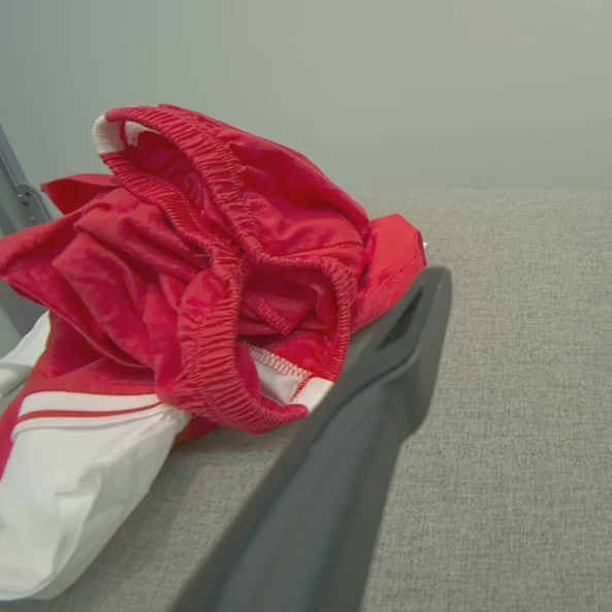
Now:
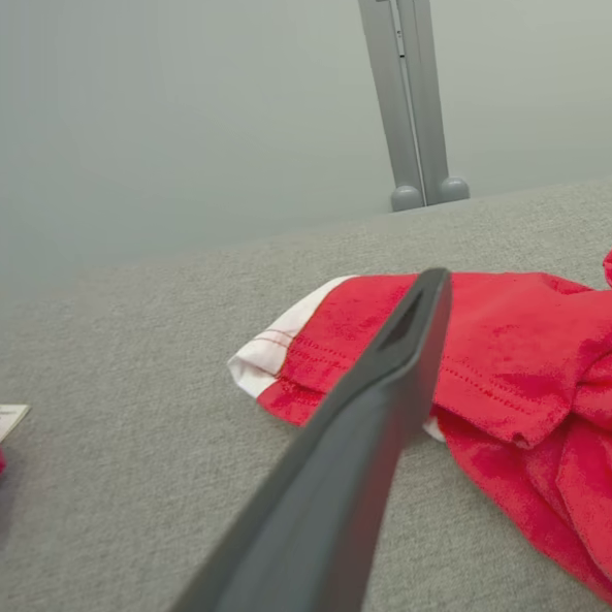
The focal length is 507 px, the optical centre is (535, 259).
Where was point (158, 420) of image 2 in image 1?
[507, 269]
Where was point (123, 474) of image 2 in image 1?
[492, 290]
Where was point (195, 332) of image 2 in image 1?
[519, 230]
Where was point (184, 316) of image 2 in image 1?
[508, 220]
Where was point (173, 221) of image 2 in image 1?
[442, 180]
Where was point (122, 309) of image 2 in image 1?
[464, 209]
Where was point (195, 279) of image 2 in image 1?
[509, 202]
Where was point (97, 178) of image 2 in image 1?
[402, 137]
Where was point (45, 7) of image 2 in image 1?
[407, 9]
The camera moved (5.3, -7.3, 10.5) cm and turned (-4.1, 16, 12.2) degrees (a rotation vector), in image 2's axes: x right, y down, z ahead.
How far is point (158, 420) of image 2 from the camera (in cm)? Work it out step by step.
Same point in image 1: (507, 269)
Lens distortion: too large to triangulate
Depth ≈ 21.5 cm
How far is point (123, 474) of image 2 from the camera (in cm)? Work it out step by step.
Same point in image 1: (492, 290)
Lens distortion: too large to triangulate
Depth ≈ 19.4 cm
